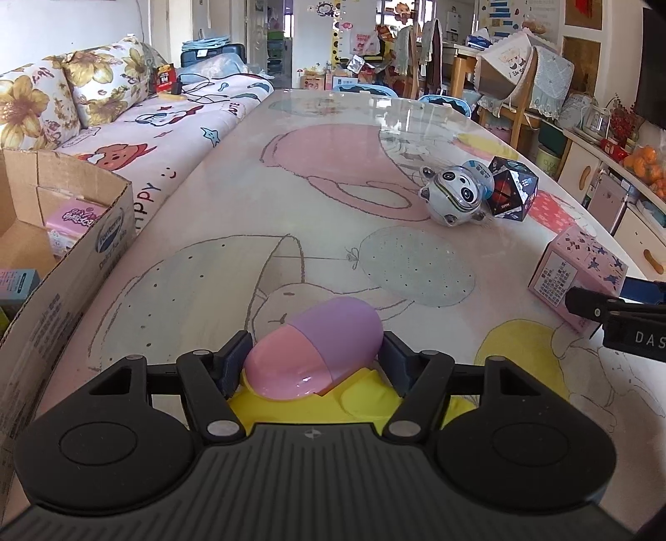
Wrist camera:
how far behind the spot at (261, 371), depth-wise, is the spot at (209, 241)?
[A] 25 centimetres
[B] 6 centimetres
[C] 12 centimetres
[C]
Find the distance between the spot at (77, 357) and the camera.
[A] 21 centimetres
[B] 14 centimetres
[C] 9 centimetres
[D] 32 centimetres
[B]
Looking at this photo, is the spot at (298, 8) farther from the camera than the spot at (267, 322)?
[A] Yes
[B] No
[A]
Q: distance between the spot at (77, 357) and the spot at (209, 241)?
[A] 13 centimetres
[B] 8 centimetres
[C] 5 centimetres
[A]
